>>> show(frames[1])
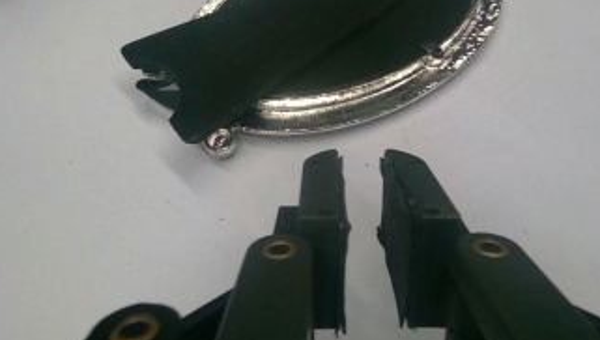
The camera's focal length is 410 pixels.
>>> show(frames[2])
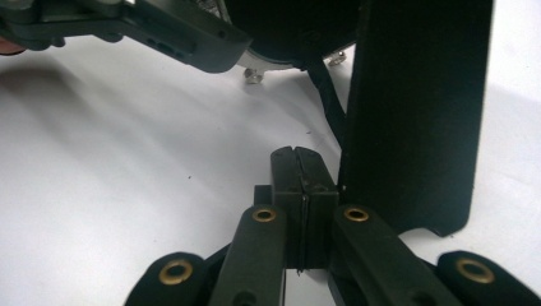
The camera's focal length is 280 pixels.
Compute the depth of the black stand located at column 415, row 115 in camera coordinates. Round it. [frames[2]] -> I'd estimate 4 inches.
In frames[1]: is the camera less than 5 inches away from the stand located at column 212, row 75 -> No
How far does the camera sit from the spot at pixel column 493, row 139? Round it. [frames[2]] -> Roughly 6 inches from the viewpoint.
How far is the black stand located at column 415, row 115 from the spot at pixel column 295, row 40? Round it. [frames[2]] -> It's about 3 inches.
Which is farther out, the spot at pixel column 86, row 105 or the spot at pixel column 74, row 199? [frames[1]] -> It would be the spot at pixel column 86, row 105.
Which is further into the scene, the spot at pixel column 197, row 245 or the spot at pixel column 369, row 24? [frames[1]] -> The spot at pixel column 369, row 24 is further away.
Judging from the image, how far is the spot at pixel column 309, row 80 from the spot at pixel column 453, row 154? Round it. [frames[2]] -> ~4 inches
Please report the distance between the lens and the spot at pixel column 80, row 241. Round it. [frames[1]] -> Close to 6 inches.
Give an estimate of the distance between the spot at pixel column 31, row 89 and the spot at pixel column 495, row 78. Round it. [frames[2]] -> Estimated: 12 inches.
